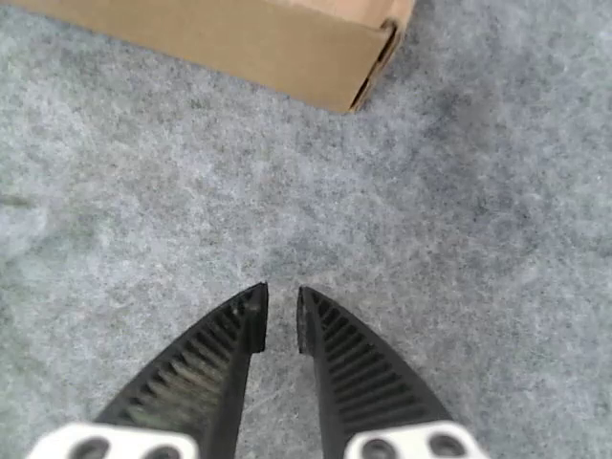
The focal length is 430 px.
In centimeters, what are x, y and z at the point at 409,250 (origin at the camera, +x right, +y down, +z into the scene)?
(3.6, 0.7, 16.6)

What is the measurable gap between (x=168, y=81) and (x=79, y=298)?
0.087 metres

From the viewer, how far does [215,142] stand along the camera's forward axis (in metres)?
0.166

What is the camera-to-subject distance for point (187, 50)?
0.156 m

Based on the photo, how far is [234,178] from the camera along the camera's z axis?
165mm

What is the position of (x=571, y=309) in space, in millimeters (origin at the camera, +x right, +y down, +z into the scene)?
(98, 30, 166)

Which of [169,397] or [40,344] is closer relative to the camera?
[169,397]

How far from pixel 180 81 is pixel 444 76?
0.104 metres

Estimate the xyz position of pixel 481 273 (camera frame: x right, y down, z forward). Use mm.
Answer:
(64, 17, 166)

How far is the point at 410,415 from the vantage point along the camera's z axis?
0.280ft

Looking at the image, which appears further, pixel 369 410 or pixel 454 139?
pixel 454 139

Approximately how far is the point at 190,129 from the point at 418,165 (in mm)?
90

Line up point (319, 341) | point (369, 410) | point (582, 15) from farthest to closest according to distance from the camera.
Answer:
point (582, 15) → point (319, 341) → point (369, 410)

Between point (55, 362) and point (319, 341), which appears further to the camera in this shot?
point (55, 362)

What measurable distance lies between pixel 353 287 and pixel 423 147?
2.44 inches

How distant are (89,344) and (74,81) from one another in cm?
9.8

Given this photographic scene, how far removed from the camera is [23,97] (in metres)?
0.160

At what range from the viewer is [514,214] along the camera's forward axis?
0.171 meters

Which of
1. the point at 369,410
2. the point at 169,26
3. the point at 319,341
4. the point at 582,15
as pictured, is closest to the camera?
the point at 369,410

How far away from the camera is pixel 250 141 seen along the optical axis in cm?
16.7

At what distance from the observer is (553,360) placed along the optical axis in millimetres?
163

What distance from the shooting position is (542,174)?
0.564 ft

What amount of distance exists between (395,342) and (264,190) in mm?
75
